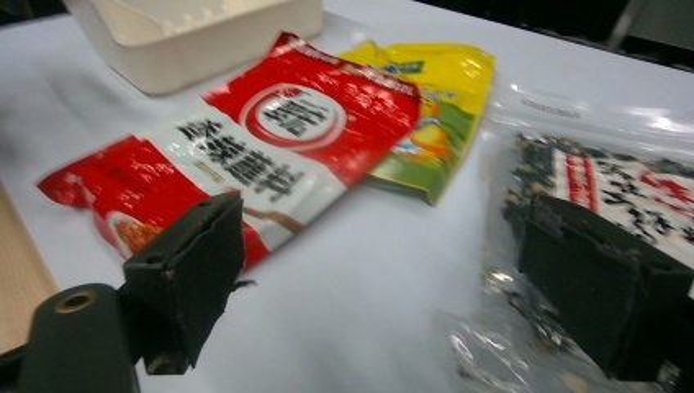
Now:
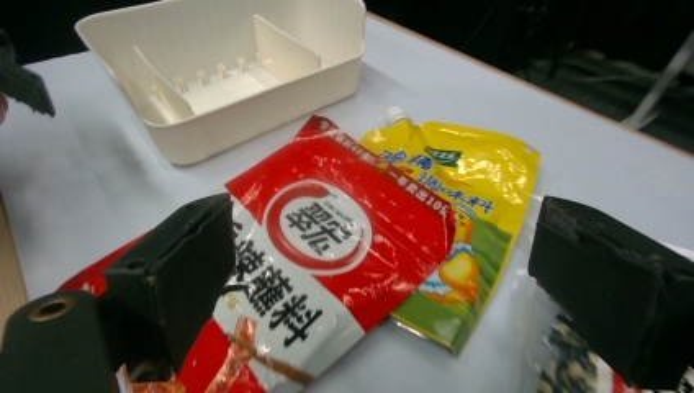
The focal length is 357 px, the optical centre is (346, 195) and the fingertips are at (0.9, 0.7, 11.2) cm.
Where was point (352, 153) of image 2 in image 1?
[321, 59]
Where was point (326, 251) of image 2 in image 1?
[304, 133]
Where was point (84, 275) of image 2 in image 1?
[68, 168]
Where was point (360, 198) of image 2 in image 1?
[332, 92]
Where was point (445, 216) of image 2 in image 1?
[412, 95]
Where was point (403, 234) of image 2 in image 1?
[374, 114]
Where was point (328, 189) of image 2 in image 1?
[300, 89]
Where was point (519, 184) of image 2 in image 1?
[478, 78]
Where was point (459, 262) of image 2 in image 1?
[428, 131]
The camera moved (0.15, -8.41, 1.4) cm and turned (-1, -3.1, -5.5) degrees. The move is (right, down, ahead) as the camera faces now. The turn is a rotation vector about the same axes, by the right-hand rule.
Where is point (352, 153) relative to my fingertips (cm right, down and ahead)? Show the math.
Match in image 1: (321, 59)
Lens distortion: small
Corrected for the turn = (321, 59) rotated by (1, 3.1, 5.5) degrees = (354, 51)
Parallax in y = 51 - 153 = -102 px
Pixels from centre = 51 - 195 = -144 px
Depth = (focal length · move down - pixels from centre · move ahead) / parallax = (357 · (-8.41) - (-144) · 1.4) / (-102) = (-3002.37 - (-201.6)) / (-102) = -2800.77 / (-102) = 27.5 cm
Right of the camera = (x - centre x) · depth / focal length = (352 - 346) · 27.5 / 357 = 0.5 cm
Down from the camera = (y - centre y) · depth / focal length = (153 - 195) · 27.5 / 357 = -3.2 cm
From the fingertips = (right, down, depth) - fingertips = (0.5, -3.2, 27.5) - (0.9, 0.7, 11.2) = (-0.4, -3.9, 16.3) cm
If I closed now, would that point be between the fingertips? no
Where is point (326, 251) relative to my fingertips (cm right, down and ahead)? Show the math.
Match in image 1: (304, 133)
Lens distortion: small
Corrected for the turn = (304, 133) rotated by (1, 3.1, 5.5) degrees = (330, 124)
Parallax in y = 124 - 251 = -127 px
Pixels from centre = 124 - 195 = -71 px
Depth = (focal length · move down - pixels from centre · move ahead) / parallax = (357 · (-8.41) - (-71) · 1.4) / (-127) = (-3002.37 - (-99.4)) / (-127) = -2902.97 / (-127) = 22.9 cm
Right of the camera = (x - centre x) · depth / focal length = (326 - 346) · 22.9 / 357 = -1.3 cm
Down from the camera = (y - centre y) · depth / focal length = (251 - 195) · 22.9 / 357 = 3.6 cm
From the fingertips = (right, down, depth) - fingertips = (-1.3, 3.6, 22.9) - (0.9, 0.7, 11.2) = (-2.2, 2.9, 11.7) cm
If I closed now, would that point be between the fingertips? no
